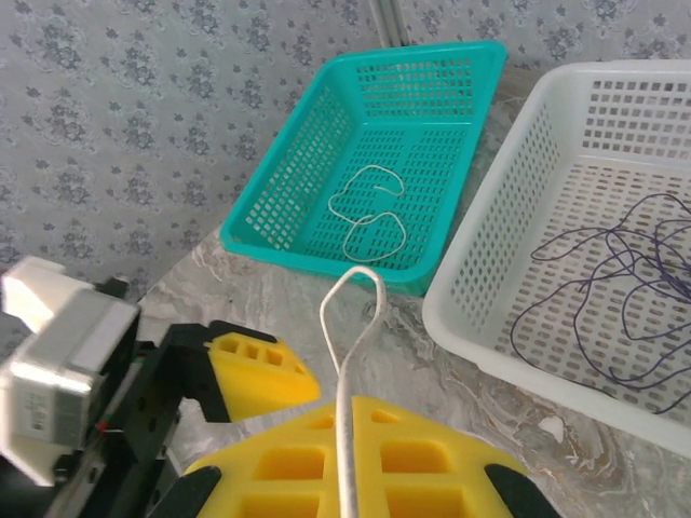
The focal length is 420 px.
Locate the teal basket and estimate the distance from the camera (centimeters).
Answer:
(325,141), 61.6 centimeters

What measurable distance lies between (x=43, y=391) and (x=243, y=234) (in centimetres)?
37.6

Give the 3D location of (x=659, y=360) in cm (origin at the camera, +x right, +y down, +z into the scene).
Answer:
(26.5, 8.6, 35.4)

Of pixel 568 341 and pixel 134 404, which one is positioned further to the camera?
pixel 568 341

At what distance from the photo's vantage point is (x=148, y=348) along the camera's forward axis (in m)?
0.219

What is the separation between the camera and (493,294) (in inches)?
16.59

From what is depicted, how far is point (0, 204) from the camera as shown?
0.519 meters

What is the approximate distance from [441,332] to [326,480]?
0.284 meters

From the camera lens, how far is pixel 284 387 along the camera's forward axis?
22.8 centimetres

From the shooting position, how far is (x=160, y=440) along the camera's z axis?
207 mm

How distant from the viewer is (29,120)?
0.499m

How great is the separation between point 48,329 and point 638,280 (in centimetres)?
45.8

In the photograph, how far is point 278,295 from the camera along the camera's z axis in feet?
1.801

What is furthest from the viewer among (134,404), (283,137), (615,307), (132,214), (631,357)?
(132,214)

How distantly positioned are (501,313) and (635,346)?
11.6 cm

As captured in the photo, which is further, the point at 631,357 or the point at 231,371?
the point at 631,357

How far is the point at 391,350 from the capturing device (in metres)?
0.454

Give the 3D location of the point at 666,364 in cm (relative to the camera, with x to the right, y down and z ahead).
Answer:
(27.0, 8.9, 35.3)
